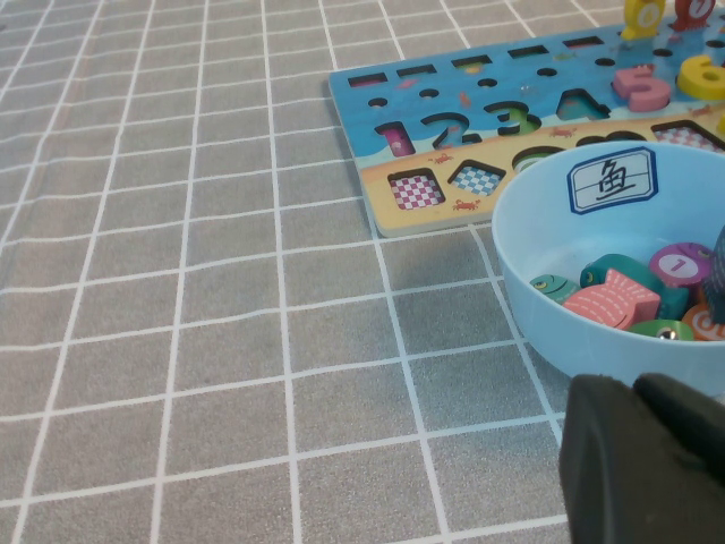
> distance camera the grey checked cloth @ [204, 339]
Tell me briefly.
Estimated at 33.6 cm.
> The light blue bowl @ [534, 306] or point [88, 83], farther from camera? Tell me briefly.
Farther: point [88, 83]
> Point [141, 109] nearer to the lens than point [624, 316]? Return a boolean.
False
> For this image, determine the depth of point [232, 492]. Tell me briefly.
It's 26.9 cm away.
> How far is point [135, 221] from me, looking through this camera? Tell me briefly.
I'd estimate 41.8 cm.
